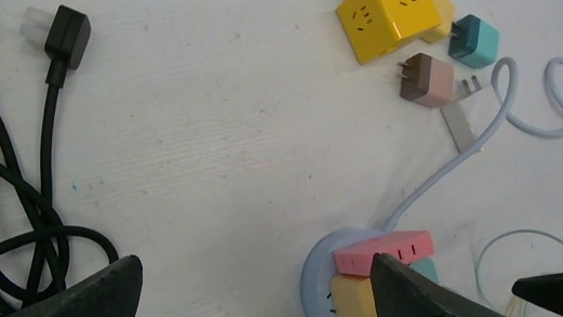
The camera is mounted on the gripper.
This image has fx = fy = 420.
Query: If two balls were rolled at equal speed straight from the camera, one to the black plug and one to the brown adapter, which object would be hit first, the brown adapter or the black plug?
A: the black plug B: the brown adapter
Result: A
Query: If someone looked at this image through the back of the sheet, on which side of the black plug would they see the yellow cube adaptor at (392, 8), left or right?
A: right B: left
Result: B
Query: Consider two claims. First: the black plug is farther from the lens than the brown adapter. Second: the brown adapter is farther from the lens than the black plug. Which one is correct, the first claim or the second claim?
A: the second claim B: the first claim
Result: A
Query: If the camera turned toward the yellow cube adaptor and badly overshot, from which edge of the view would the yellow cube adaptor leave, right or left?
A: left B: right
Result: A
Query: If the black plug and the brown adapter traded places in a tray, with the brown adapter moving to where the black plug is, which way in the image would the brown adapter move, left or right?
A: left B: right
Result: A
